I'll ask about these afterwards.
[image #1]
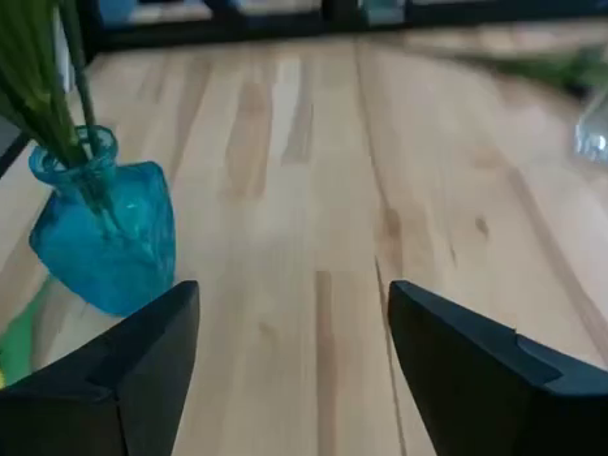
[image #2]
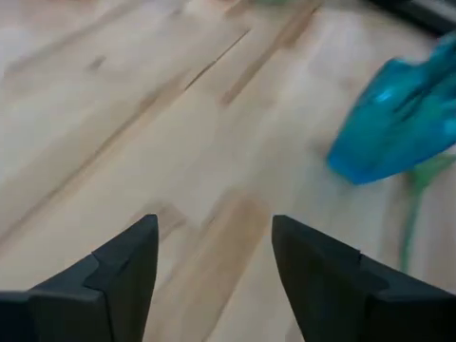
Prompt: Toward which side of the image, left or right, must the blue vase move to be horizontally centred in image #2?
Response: Left.

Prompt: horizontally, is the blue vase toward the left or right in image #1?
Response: Left.

